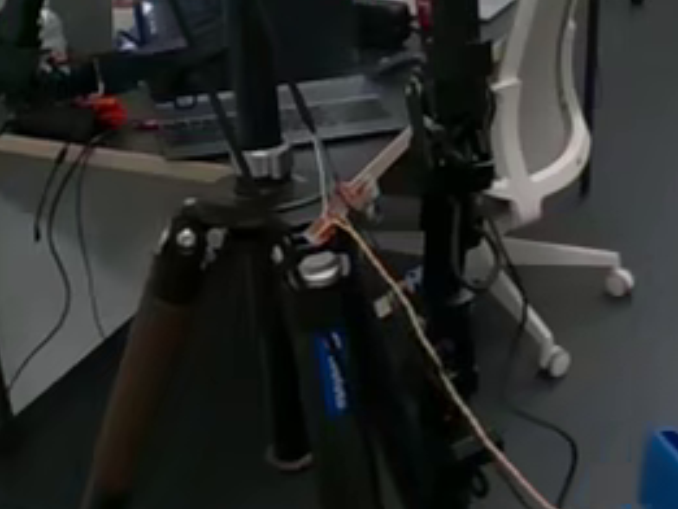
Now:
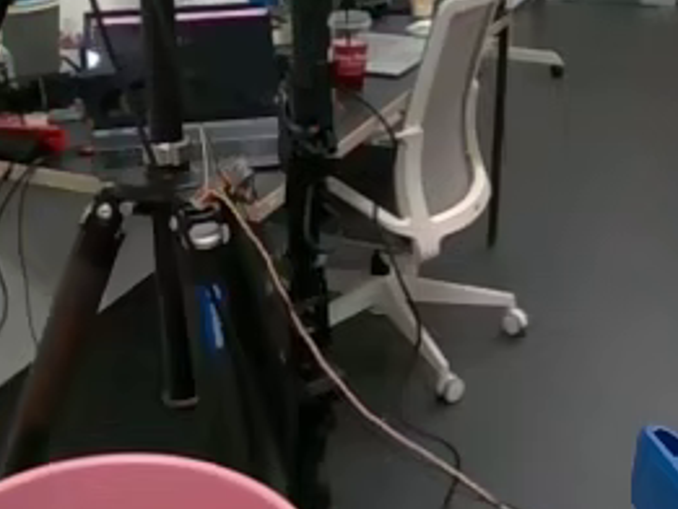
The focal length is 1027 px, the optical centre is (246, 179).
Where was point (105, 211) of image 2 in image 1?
[187, 238]
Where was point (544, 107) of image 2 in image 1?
[626, 40]
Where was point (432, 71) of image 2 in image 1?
[530, 14]
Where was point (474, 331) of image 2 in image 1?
[573, 293]
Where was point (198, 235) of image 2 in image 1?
[310, 269]
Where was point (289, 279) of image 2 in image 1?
[426, 315]
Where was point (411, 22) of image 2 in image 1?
out of view
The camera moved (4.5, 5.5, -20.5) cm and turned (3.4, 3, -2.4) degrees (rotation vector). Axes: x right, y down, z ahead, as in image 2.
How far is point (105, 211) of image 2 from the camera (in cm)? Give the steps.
In image 1: (187, 238)
Lens distortion: small
With the camera's turn undone = (187, 238) rotated by (-3.4, -3, 2.4) degrees = (129, 296)
Parallax in y = 296 - 211 = 85 px
Pixels from centre = 296 - 179 = 117 px
Depth = (focal length × move down - pixels from centre × move ahead) / parallax = (1027 × 5.5 - 117 × (-20.5)) / 85 = (5648.5 - (-2398.5)) / 85 = 8047 / 85 = 94.7 cm
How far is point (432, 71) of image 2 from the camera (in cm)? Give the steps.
In image 1: (530, 14)
Lens distortion: small
With the camera's turn undone = (530, 14) rotated by (-3.4, -3, 2.4) degrees = (476, 88)
Parallax in x = 476 - 432 = 44 px
Pixels from centre = 476 - 246 = 230 px
Depth = (focal length × move right - pixels from centre × move ahead) / parallax = (1027 × 4.5 - 230 × (-20.5)) / 44 = (4621.5 - (-4715)) / 44 = 9336.5 / 44 = 212.2 cm
